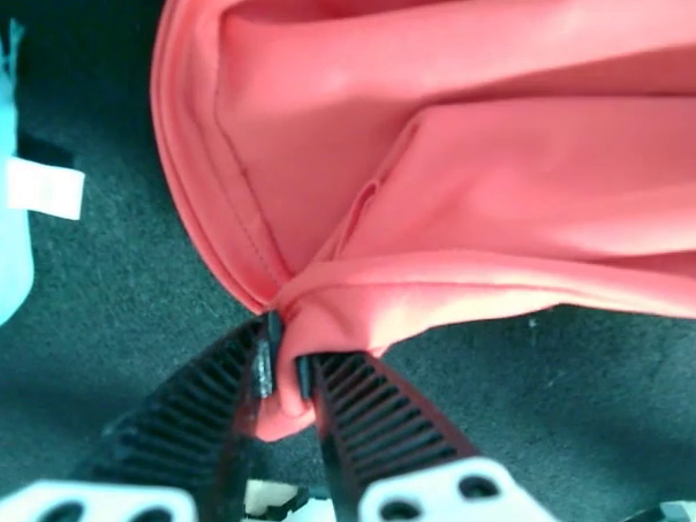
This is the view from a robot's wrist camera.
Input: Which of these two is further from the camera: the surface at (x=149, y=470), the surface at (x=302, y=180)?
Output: The surface at (x=302, y=180).
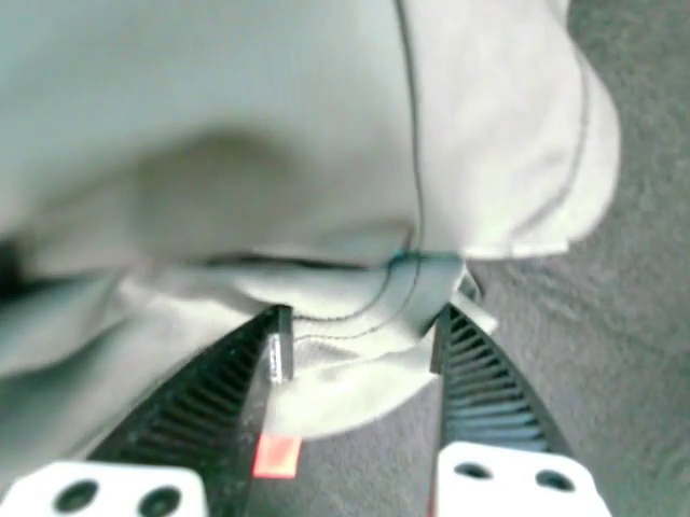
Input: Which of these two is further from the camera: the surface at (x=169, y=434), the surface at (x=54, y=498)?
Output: The surface at (x=169, y=434).
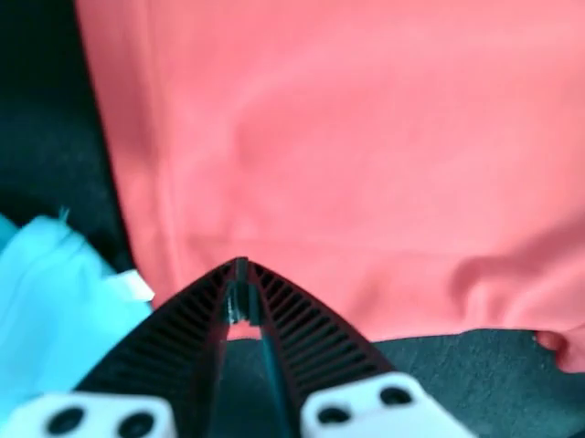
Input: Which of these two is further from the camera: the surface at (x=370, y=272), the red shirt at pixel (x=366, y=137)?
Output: The surface at (x=370, y=272).
